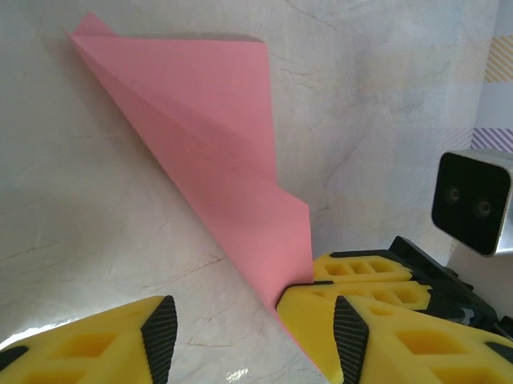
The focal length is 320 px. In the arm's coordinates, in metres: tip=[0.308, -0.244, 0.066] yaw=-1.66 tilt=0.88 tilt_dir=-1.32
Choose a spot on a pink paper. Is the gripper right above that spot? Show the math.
Pink paper: at (193, 96)
Going straight down, the gripper lands at: (161, 267)
Offset right in the picture ≈ 0.017 m
Offset up in the picture ≈ 0.066 m
Picture right, in the arm's axes = (cos(yaw), sin(yaw)) = (cos(-1.66), sin(-1.66)) = (-0.089, -0.996)
Picture up, in the arm's axes = (-sin(yaw), cos(yaw)) = (0.996, -0.089)
Move = offset right × picture right + offset up × picture up = 0.017 × (-0.089, -0.996) + 0.066 × (0.996, -0.089) = (0.064, -0.023) m
Goal = tip + move = (0.308, -0.244) + (0.064, -0.023) = (0.372, -0.267) m
Length of the move = √(0.064² + (-0.023)²) = 0.068 m
Lined up (within 0.02 m)? 0.068 ≥ 0.02, so no
